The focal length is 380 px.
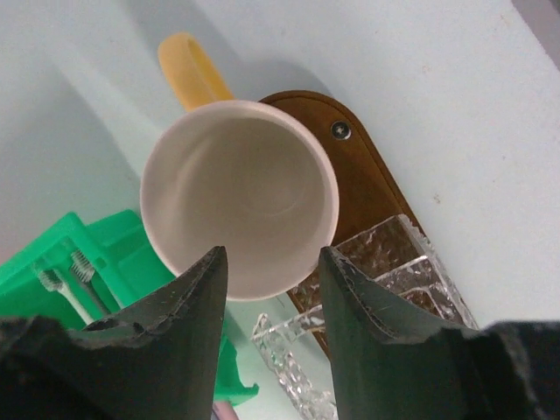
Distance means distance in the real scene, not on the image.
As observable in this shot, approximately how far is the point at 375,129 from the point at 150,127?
16.4cm

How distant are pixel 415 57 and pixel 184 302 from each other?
0.745 feet

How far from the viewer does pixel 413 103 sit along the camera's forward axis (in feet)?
0.825

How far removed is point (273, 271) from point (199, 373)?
9.0 centimetres

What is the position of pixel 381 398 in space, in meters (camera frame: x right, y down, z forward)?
(0.017, 0.031, 0.062)

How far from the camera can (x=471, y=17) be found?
23.7cm

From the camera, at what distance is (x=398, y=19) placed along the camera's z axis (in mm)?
243

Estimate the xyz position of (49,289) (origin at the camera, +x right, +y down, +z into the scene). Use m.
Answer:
(-0.182, 0.063, 0.291)

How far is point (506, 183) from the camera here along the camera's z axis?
0.831 feet

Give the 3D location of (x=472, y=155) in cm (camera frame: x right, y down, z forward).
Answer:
(12.9, -3.7, 25.3)

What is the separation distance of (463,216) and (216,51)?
0.207 m

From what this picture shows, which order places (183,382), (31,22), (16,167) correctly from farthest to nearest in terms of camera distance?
(16,167) → (31,22) → (183,382)

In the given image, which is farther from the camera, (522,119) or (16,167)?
(16,167)

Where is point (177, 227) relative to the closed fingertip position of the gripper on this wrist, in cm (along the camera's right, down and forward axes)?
(-4.4, -1.0, 2.2)

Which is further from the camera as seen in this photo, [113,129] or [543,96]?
[113,129]

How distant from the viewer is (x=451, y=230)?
0.868ft

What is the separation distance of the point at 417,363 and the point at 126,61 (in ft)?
0.951

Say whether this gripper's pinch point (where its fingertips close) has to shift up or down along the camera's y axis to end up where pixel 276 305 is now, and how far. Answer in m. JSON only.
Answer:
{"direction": "down", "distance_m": 0.057}

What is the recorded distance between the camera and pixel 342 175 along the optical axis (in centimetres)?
24.3

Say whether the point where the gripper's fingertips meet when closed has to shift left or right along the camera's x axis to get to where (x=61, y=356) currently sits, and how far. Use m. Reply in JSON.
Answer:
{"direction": "left", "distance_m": 0.020}

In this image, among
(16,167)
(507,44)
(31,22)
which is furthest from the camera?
(16,167)

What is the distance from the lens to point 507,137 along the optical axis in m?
0.248

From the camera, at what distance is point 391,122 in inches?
10.07

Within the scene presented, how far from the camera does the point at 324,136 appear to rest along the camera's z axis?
239 millimetres

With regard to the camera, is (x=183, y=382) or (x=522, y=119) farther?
(x=522, y=119)

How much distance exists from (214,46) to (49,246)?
16.9cm

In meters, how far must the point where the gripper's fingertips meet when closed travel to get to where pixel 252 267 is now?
0.038
